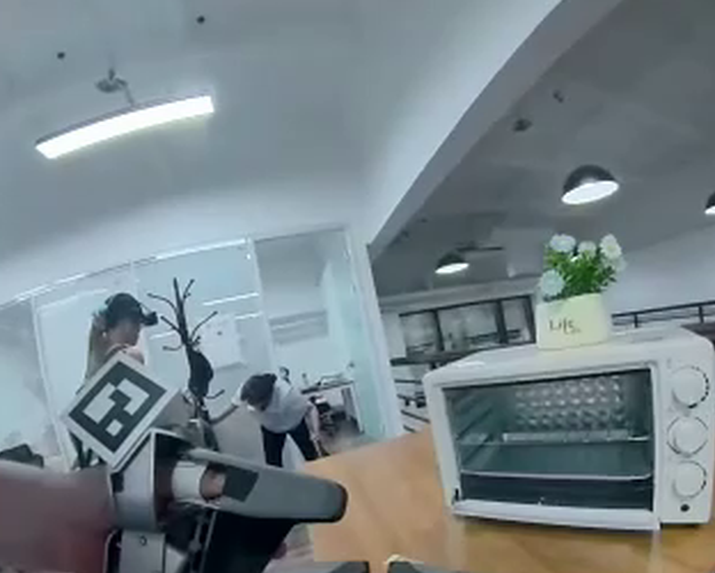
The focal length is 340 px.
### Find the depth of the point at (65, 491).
roughly 16.1 cm

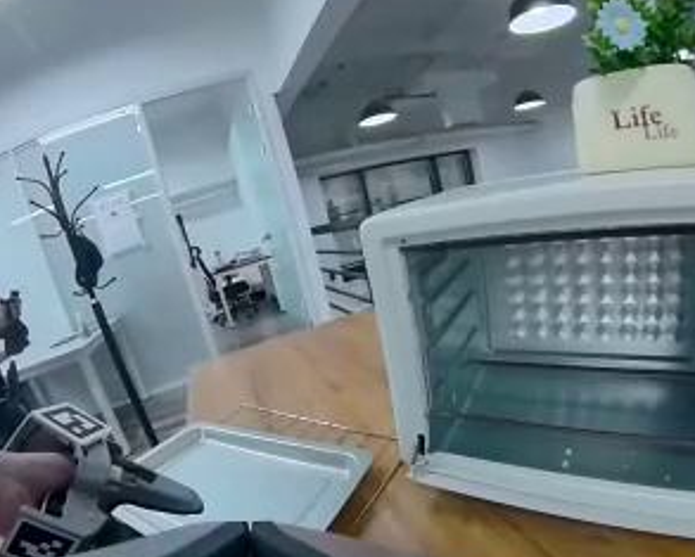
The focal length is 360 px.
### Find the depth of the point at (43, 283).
roughly 227.2 cm

